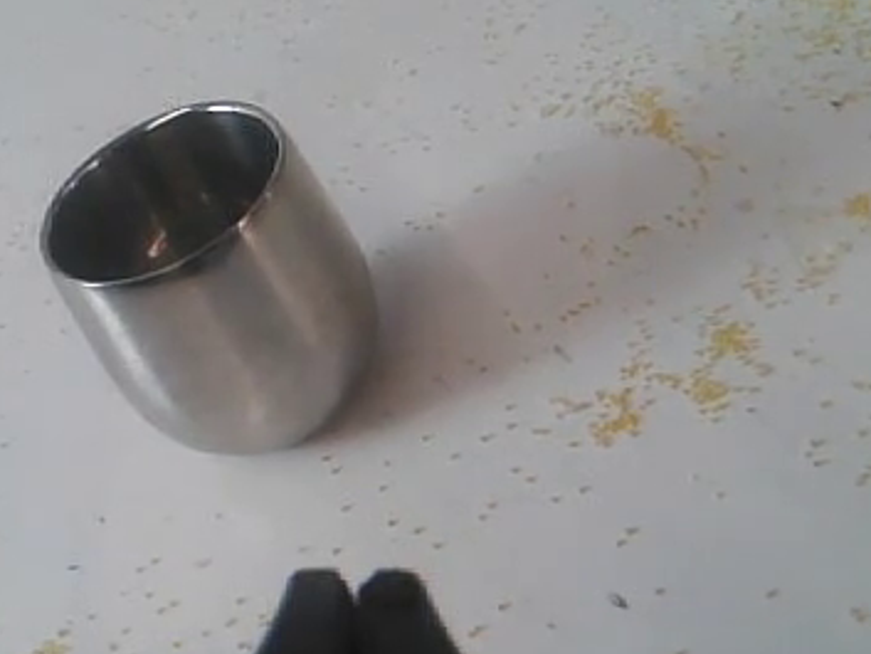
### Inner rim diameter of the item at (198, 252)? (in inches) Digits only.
2.4

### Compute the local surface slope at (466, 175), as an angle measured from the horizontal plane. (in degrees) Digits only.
0

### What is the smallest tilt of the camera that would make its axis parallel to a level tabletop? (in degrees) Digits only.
42

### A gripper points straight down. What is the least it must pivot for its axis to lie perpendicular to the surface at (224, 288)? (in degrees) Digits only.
85

